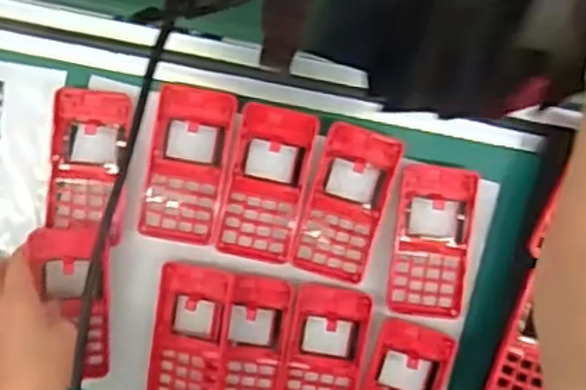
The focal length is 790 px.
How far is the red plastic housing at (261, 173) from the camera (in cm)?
62.8
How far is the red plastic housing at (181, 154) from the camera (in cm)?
62.7
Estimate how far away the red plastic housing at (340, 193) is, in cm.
63.8
